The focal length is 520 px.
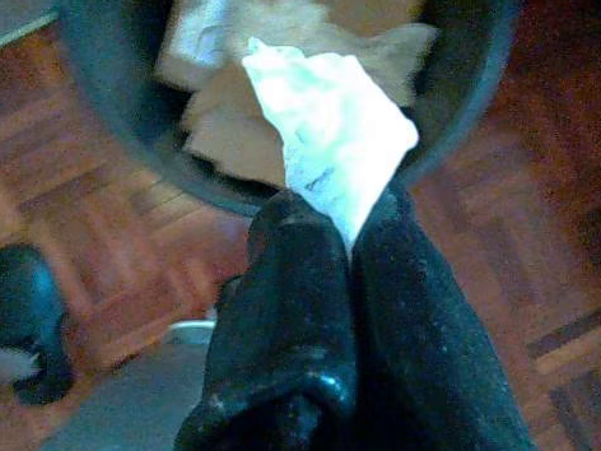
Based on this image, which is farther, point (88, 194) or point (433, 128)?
point (88, 194)

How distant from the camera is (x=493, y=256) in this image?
63.3 cm

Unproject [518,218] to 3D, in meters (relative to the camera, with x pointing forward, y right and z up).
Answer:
(0.626, 0.271, 0.009)

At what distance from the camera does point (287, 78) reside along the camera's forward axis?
0.094 meters

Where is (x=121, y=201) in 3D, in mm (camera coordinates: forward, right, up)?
(619, -212, 27)

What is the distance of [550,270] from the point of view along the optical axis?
635 millimetres

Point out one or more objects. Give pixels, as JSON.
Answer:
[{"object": "bin", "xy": [144, 108]}]

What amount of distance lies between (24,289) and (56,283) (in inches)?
1.42

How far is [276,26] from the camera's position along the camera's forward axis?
459 mm

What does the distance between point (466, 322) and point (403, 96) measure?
0.401m

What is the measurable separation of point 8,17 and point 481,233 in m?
0.587

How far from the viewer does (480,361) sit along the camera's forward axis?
56 millimetres

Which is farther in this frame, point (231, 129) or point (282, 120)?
point (231, 129)

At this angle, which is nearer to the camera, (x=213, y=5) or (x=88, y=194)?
(x=213, y=5)

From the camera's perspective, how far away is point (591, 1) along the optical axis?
0.591m

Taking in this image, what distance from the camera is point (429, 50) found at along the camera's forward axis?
41.8 cm

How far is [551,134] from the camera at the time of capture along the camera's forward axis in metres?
0.612

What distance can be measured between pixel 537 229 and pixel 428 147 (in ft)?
1.092
